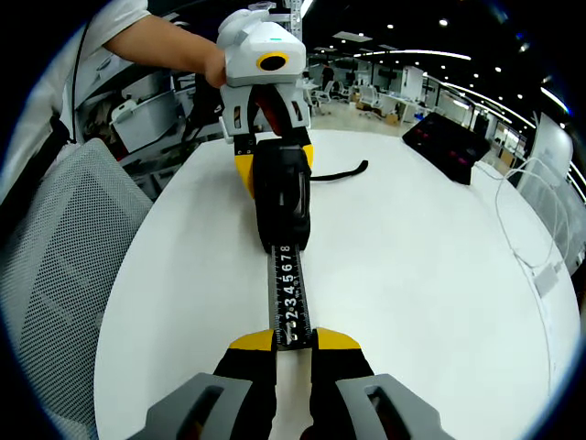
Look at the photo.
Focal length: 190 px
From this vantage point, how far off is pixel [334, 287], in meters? 0.153 m
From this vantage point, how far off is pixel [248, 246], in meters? 0.183 m
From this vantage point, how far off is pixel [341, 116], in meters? 3.125 m
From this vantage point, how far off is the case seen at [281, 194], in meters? 0.149 m
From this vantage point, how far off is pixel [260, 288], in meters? 0.152 m
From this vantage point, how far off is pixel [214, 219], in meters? 0.212 m
